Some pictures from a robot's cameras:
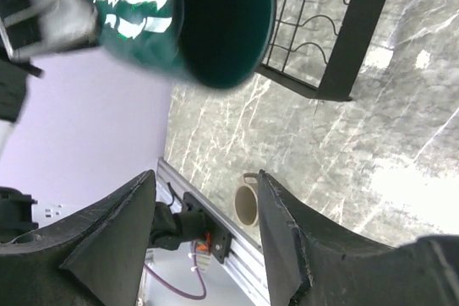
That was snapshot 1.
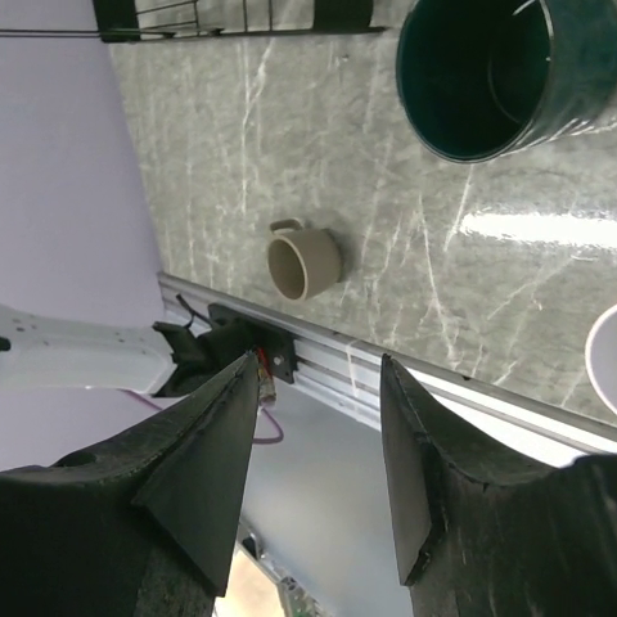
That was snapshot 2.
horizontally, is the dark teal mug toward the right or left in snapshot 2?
right
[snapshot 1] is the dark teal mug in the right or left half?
left
